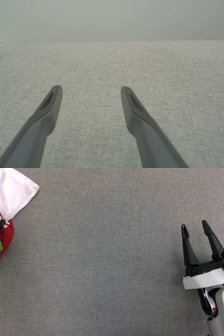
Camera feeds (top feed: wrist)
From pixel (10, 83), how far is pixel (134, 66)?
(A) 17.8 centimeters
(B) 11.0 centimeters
A
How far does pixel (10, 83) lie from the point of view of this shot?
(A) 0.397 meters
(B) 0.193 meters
B
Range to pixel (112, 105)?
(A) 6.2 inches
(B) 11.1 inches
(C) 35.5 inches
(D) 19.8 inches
A
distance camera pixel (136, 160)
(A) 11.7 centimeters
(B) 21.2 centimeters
A
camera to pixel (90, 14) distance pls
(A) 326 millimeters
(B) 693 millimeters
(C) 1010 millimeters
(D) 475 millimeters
D
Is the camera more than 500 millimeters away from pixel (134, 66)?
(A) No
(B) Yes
A
